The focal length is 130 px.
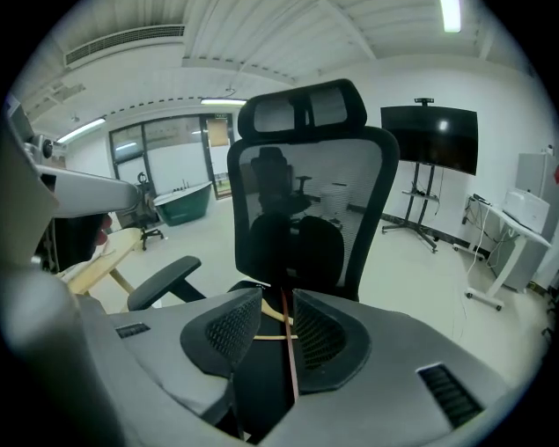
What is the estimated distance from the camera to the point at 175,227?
3237 mm

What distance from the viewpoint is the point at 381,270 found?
1.562 metres

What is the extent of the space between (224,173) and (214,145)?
4.375 ft

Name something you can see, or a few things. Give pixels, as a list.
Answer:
- thin dark brown rod [291, 360]

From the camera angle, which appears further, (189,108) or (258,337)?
(189,108)

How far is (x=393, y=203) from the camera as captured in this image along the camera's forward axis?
8.487 ft

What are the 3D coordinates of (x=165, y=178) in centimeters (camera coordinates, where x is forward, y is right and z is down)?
(412.5, -441.0, -176.3)

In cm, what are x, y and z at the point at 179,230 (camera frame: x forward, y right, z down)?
(309.2, -267.9, 18.6)

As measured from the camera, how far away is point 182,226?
10.752 ft

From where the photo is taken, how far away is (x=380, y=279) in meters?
1.446

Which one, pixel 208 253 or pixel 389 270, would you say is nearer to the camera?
pixel 389 270

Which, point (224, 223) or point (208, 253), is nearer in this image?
point (208, 253)

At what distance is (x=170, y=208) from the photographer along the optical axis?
9.760ft

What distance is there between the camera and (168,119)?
340.0 cm

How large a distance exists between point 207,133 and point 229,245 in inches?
202.62

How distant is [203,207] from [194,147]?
3.011 m

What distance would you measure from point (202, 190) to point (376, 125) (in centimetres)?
469.2

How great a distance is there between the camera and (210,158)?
505.8 centimetres
